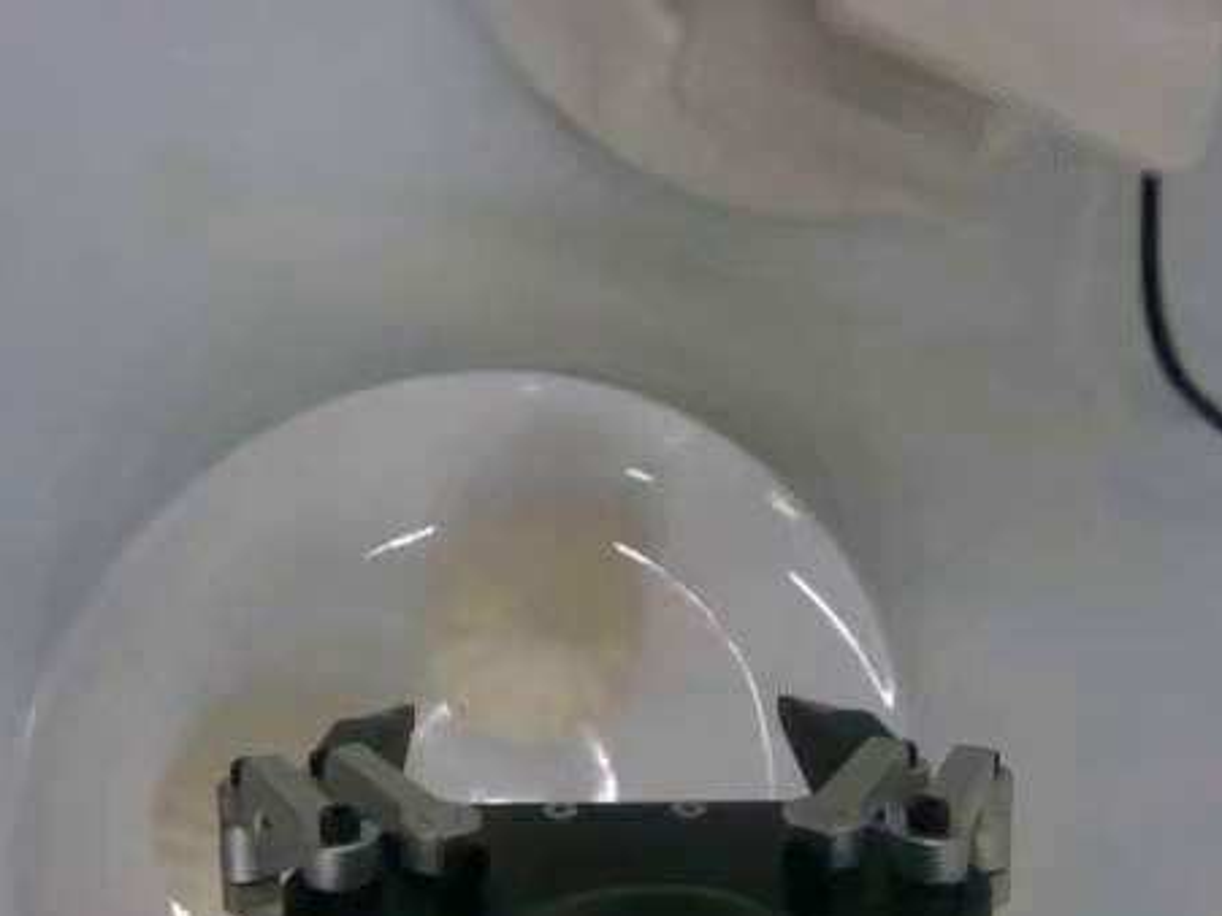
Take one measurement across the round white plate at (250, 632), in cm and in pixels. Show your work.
True span ~ 28.1 cm
Edges: (25, 796), (803, 509)
Span in pixels = sqrt((803 - 25)**2 + (796 - 509)**2) = 829 px
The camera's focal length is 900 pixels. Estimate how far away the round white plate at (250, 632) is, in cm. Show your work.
Depth = focal length * true span / span in pixels = 900 * 28.1 / 829 = 30.5 cm
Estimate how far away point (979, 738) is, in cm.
37.8
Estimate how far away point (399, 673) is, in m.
0.32
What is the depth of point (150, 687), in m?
0.29
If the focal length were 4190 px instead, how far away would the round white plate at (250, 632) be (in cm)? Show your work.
Depth = focal length * true span / span in pixels = 4190 * 28.1 / 829 = 142.0 cm
